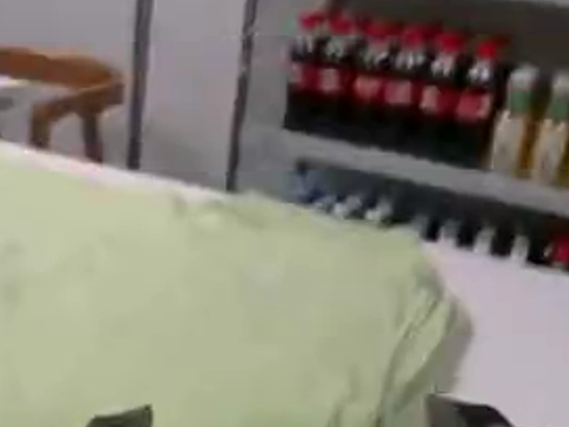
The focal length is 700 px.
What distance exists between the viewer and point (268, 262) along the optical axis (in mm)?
546

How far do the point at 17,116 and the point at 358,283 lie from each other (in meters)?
0.93

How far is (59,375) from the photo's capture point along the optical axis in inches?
13.60

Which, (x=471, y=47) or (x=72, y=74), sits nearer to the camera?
(x=471, y=47)

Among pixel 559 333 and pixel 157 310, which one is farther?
pixel 559 333

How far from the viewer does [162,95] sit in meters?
2.21

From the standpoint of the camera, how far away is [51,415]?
0.31 meters

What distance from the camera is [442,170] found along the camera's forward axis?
4.466 ft

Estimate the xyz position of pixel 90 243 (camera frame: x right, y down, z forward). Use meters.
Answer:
(-0.148, 0.024, 0.528)

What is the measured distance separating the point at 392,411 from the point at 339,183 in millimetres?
1350

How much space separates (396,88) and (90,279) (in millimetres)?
1012

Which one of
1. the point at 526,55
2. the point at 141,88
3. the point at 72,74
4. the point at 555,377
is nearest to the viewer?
the point at 555,377

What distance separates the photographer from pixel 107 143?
232.1 cm

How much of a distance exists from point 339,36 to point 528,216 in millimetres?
567

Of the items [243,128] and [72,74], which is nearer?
[243,128]

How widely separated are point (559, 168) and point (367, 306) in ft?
3.15

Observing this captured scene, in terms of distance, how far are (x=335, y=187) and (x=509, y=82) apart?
0.49 metres

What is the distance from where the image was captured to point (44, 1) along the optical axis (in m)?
2.29

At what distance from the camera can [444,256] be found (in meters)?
0.63

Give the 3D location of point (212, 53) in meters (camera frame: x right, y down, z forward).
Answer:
(-0.217, -0.473, 2.115)

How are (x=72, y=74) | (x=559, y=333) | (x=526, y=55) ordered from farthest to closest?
(x=72, y=74) > (x=526, y=55) > (x=559, y=333)

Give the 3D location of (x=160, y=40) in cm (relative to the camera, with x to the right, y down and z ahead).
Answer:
(-38.3, -52.3, 216.9)

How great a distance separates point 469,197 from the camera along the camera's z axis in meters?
1.59
